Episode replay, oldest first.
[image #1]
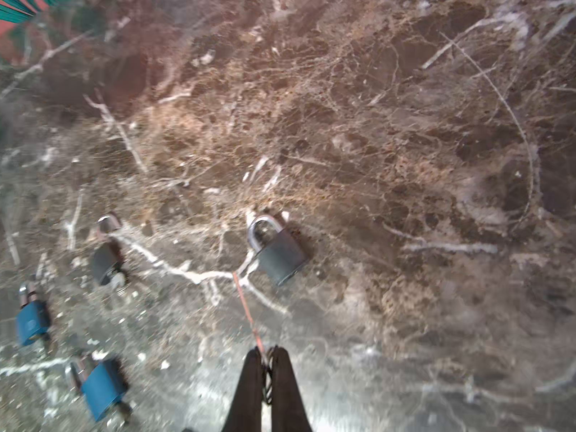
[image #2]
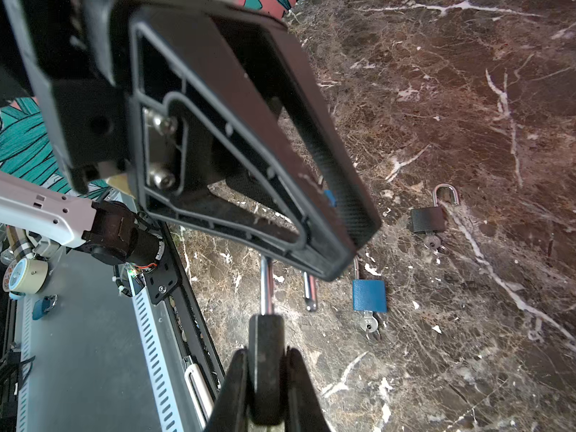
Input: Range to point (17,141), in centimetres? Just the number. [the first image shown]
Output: 33.2
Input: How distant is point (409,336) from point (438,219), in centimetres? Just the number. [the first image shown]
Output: 7.1
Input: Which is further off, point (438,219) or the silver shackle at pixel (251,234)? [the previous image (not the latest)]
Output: silver shackle at pixel (251,234)
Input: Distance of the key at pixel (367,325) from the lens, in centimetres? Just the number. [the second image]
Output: 29.4
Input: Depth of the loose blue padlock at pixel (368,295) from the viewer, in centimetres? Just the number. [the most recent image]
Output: 29.8
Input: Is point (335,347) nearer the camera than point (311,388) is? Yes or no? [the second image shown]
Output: no
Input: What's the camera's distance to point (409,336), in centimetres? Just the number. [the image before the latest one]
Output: 15.7
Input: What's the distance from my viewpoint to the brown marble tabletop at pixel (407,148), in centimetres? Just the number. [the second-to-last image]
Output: 17.6
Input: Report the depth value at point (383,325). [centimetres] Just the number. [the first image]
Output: 16.2
